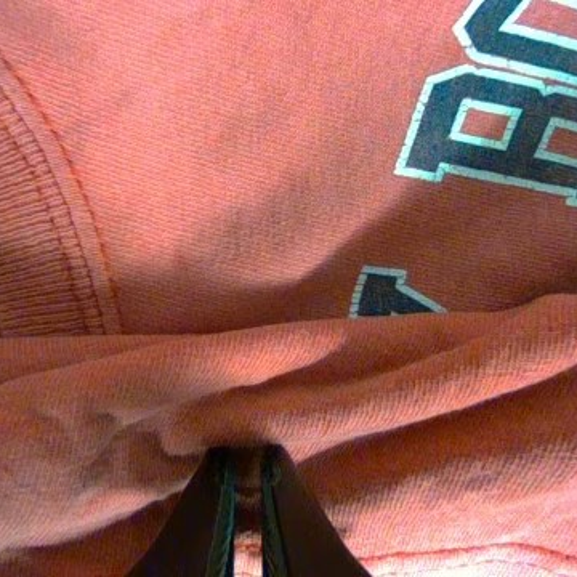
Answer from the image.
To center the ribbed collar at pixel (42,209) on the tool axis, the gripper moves 3.3 centimeters to the left and 4.6 centimeters up.
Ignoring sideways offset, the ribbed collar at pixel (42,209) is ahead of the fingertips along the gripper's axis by 1.2 centimeters.
